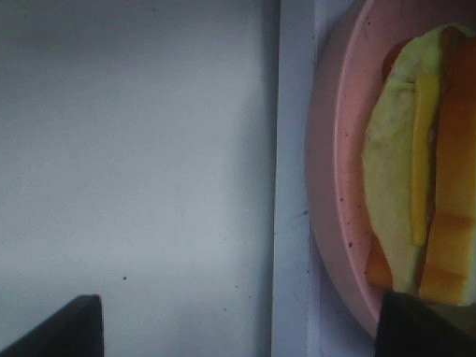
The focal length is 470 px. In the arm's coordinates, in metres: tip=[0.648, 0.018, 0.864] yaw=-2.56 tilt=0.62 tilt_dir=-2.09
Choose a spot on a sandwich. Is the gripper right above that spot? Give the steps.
Sandwich: at (466, 159)
Spot straight below the gripper: (103, 251)
Gap right in the image ≈ 0.148 m
Gap up in the image ≈ 0.044 m
Image right, in the arm's axes = (cos(yaw), sin(yaw)) = (cos(-2.56), sin(-2.56)) = (-0.836, -0.549)
Image up, in the arm's axes = (-sin(yaw), cos(yaw)) = (0.549, -0.836)
Move = gap right · image right + gap up · image up = 0.148 · (-0.836, -0.549) + 0.044 · (0.549, -0.836) = (-0.100, -0.118) m
Goal = tip + move = (0.648, 0.018) + (-0.100, -0.118) = (0.548, -0.100) m
Length of the move = √((-0.100)² + (-0.118)²) = 0.155 m
Lined up (within 0.02 m)? 0.155 ≥ 0.02, so no
